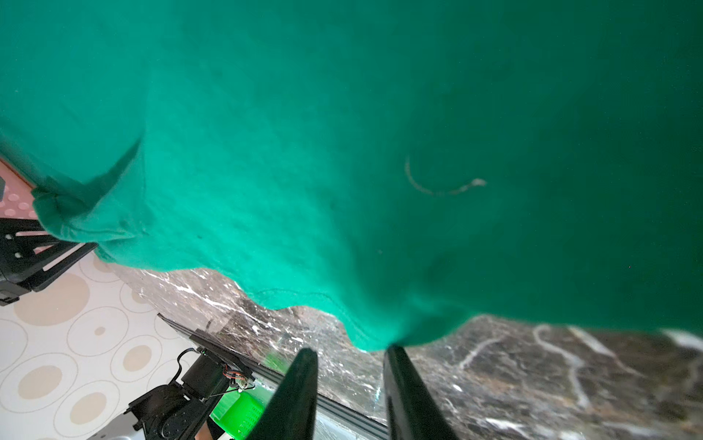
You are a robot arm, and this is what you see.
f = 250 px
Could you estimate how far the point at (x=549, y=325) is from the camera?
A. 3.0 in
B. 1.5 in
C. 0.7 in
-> A
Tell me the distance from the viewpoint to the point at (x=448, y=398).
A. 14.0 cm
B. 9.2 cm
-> A
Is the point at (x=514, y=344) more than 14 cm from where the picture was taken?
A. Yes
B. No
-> B
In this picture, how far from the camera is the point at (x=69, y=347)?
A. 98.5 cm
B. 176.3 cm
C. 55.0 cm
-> C
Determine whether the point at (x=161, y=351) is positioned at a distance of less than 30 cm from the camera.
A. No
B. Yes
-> A
